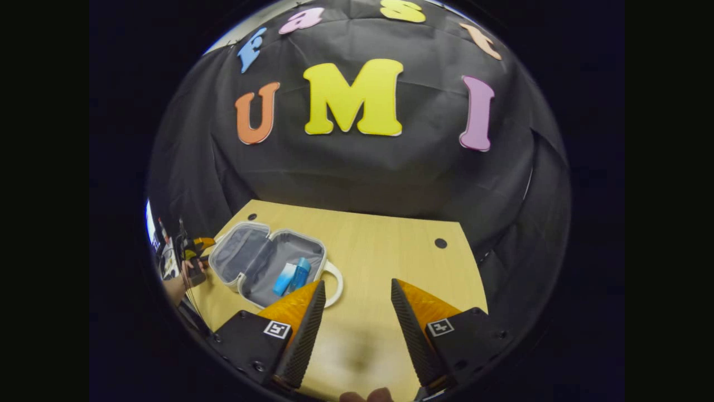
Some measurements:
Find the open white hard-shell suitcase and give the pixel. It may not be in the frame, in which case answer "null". (261, 265)
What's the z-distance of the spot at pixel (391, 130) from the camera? roughly 22.1 inches
